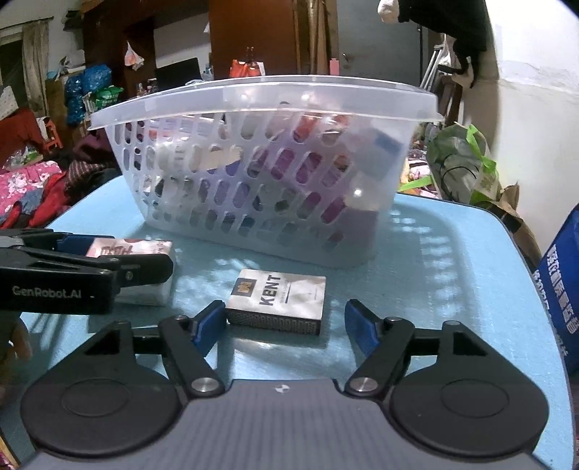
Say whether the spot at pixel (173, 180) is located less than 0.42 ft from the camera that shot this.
No.

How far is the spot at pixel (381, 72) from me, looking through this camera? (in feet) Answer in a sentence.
The camera is separated from the spot at pixel (381, 72) by 6.6 ft.

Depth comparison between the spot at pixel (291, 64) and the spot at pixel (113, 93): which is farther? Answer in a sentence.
Between the spot at pixel (291, 64) and the spot at pixel (113, 93), the greater distance from the camera belongs to the spot at pixel (113, 93).

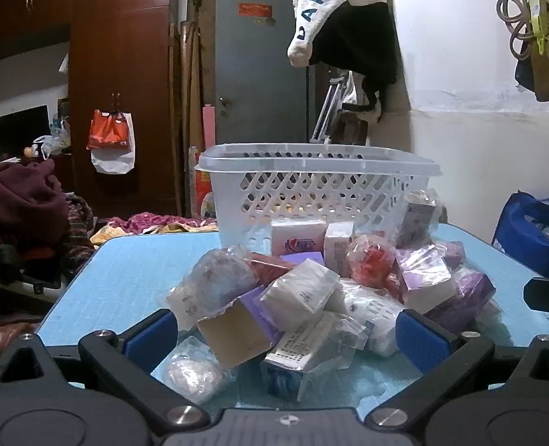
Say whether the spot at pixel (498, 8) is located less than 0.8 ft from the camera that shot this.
No.

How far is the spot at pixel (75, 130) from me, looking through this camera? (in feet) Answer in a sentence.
The camera is separated from the spot at pixel (75, 130) by 7.2 ft.

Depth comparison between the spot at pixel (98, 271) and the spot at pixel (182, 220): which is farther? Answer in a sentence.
Between the spot at pixel (98, 271) and the spot at pixel (182, 220), the greater distance from the camera belongs to the spot at pixel (182, 220).

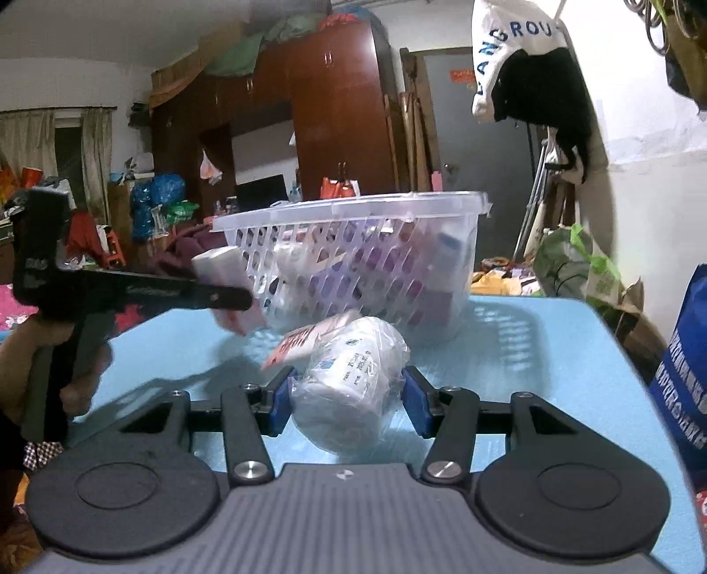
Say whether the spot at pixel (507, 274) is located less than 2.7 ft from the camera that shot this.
No.

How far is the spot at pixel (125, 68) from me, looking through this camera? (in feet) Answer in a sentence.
The camera is separated from the spot at pixel (125, 68) by 8.7 ft.

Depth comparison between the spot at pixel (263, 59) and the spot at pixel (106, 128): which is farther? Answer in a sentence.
Between the spot at pixel (263, 59) and the spot at pixel (106, 128), the greater distance from the camera belongs to the spot at pixel (106, 128).

